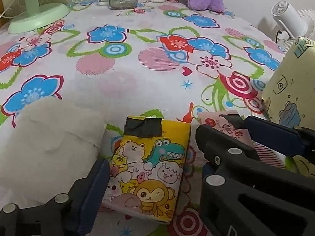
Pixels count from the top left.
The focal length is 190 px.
**What does the yellow cartoon tissue pack at (152, 160) measure across?**
About 4.9 centimetres, judging by the image.

**how far is it the flowered bench cloth at (122, 71) to the yellow cartoon tissue pack at (152, 160)**
approx 14.1 centimetres

**Depth comparison between the yellow cartoon tissue pack at (152, 160) and the flowered bench cloth at (122, 71): which is farther?**
The flowered bench cloth is the more distant one.

